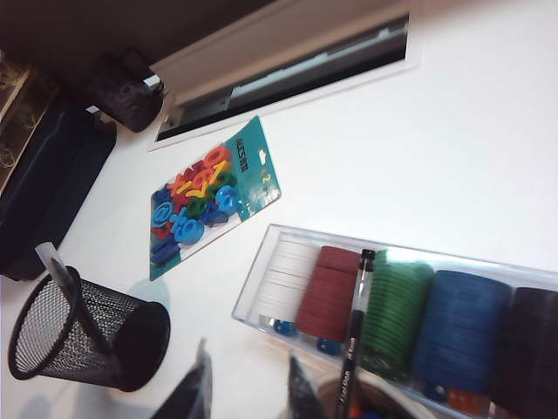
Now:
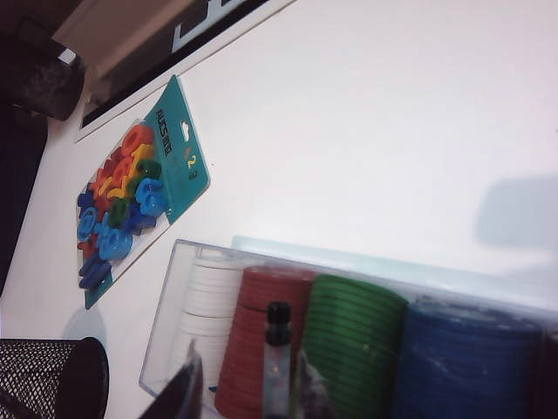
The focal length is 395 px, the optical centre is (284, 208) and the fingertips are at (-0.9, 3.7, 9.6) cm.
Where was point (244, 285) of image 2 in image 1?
[323, 254]
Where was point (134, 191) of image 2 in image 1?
[214, 194]
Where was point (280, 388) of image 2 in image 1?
[364, 297]
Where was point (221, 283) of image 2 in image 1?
[302, 254]
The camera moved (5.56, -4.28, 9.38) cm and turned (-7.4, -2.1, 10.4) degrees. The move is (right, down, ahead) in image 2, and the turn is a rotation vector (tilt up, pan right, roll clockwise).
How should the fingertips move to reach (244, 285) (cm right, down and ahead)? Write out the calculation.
Same point in image 1: (323, 254)
Lens distortion: small
Corrected for the turn = (323, 254) rotated by (7.4, 2.1, -10.4) degrees = (340, 194)
Disparity in x = 340 - 244 = 96 px
Pixels from centre = 340 - 284 = 56 px
Depth = (focal length * move right - pixels from centre * move ahead) / disparity = (395 * 5.56 - 56 * 9.38) / 96 = (2196.2 - 525.28) / 96 = 1670.92 / 96 = 17.4 cm
Right of the camera = (x - centre x) * depth / focal length = (244 - 284) * 17.4 / 395 = -1.8 cm
Down from the camera = (y - centre y) * depth / focal length = (285 - 208) * 17.4 / 395 = 3.4 cm
From the fingertips = (right, down, depth) - fingertips = (-1.8, 3.4, 17.4) - (-0.9, 3.7, 9.6) = (-0.9, -0.3, 7.8) cm
If I closed now, would that point be between the fingertips? no
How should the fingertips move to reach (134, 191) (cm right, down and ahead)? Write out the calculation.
Same point in image 1: (214, 194)
Lens distortion: small
Corrected for the turn = (214, 194) rotated by (7.4, 2.1, -10.4) degrees = (222, 155)
Disparity in x = 222 - 134 = 88 px
Pixels from centre = 222 - 284 = -62 px
Depth = (focal length * move right - pixels from centre * move ahead) / disparity = (395 * 5.56 - (-62) * 9.38) / 88 = (2196.2 - (-581.56)) / 88 = 2777.76 / 88 = 31.6 cm
Right of the camera = (x - centre x) * depth / focal length = (134 - 284) * 31.6 / 395 = -12.0 cm
Down from the camera = (y - centre y) * depth / focal length = (191 - 208) * 31.6 / 395 = -1.4 cm
From the fingertips = (right, down, depth) - fingertips = (-12.0, -1.4, 31.6) - (-0.9, 3.7, 9.6) = (-11.1, -5.1, 22.0) cm
If I closed now, would that point be between the fingertips? no
